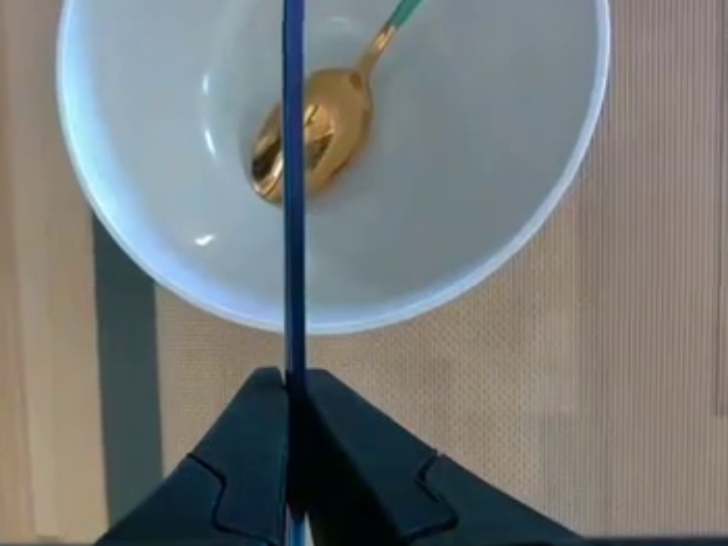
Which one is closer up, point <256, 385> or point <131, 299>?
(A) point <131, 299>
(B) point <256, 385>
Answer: B
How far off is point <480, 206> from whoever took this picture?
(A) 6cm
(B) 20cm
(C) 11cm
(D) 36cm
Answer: B
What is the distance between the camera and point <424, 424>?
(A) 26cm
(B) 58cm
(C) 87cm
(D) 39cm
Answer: A
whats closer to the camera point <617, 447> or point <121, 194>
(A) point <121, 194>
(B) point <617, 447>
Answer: A
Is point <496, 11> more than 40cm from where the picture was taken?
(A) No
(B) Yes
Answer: A
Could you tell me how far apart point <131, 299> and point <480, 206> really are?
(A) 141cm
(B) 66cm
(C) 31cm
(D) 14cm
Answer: D
